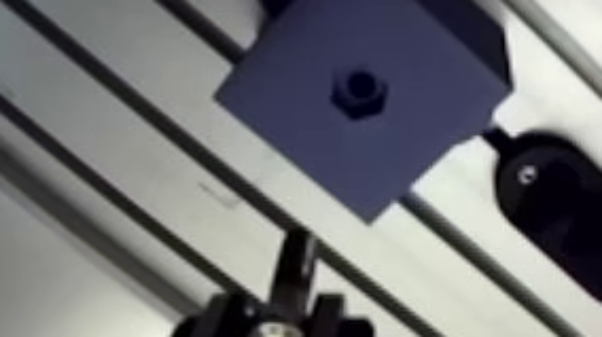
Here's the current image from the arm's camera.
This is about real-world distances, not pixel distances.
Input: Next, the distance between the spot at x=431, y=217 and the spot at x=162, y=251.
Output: approx 13.7 cm
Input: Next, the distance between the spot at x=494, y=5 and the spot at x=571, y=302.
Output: approx 15.3 cm
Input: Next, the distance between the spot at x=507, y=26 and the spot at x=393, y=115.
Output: approx 8.3 cm
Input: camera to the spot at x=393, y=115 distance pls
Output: It's roughly 27.7 cm from the lens.
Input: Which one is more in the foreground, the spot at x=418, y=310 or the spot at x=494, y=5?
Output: Looks like the spot at x=494, y=5.
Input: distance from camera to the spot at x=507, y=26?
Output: Somewhere near 32.5 cm.
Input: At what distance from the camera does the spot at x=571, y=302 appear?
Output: About 37.7 cm.
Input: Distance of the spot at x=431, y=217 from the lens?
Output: About 37.8 cm.
